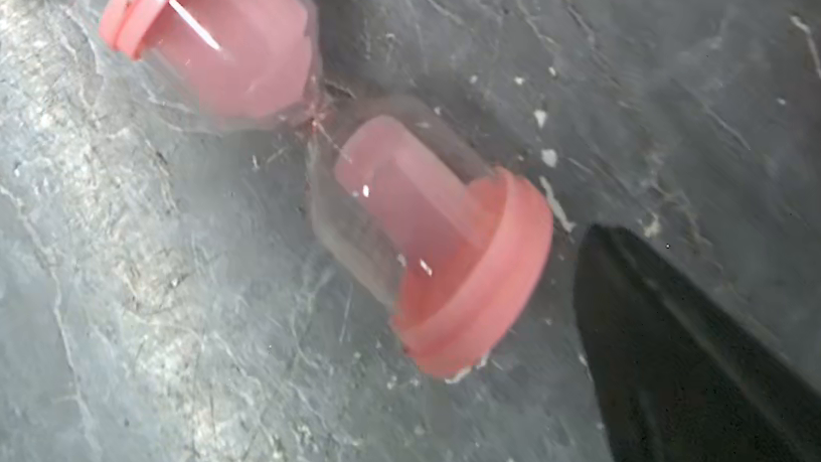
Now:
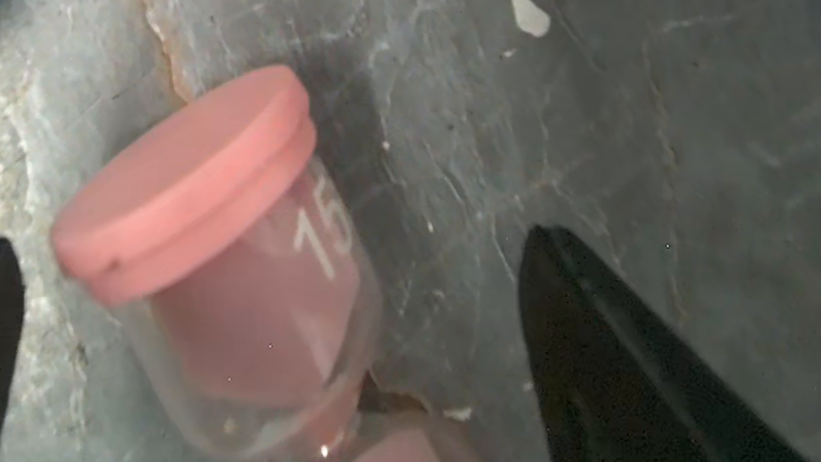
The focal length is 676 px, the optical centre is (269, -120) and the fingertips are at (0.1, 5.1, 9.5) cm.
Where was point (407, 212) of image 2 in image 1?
out of view
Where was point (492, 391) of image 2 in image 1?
[449, 91]
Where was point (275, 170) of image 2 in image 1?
out of view
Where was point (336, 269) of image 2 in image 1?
out of view
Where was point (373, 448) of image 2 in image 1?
[362, 126]
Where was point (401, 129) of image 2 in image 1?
out of view
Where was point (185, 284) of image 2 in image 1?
[174, 14]
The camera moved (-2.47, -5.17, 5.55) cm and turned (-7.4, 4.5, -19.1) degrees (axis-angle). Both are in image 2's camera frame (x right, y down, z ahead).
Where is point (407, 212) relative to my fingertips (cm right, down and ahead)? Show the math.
Same point in image 1: out of view, so can't triangulate
Estimated depth ≈ 12.8 cm
Right of the camera ≈ 2.6 cm
Down from the camera ≈ 5.9 cm
From the fingertips = (right, down, depth) − fingertips = (2.6, 5.9, 12.8) − (0.1, 5.1, 9.5) = (2.5, 0.8, 3.3) cm
Would closing now pinch that exact spot? no
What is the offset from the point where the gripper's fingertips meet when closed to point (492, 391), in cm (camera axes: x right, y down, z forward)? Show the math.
Same point in image 1: (449, 91)
Lens distortion: small
Corrected for the turn = (449, 91) rotated by (7.4, -4.5, 19.1) degrees = (328, 34)
Shift in y = 34 − 391 = -357 px
Pixels from centre = 34 − (-120) = 154 px
Depth = (focal length × move down − pixels from centre × move ahead) / shift = (676 × (-5.17) − 154 × 5.55) / (-357) = (-3494.92 − 854.7) / (-357) = -4349.62 / (-357) = 12.2 cm
Right of the camera ≈ 4.0 cm
Down from the camera ≈ 8.6 cm
From the fingertips = (right, down, depth) − fingertips = (4.0, 8.6, 12.2) − (0.1, 5.1, 9.5) = (3.9, 3.5, 2.7) cm
Would closing now pinch that exact spot? no
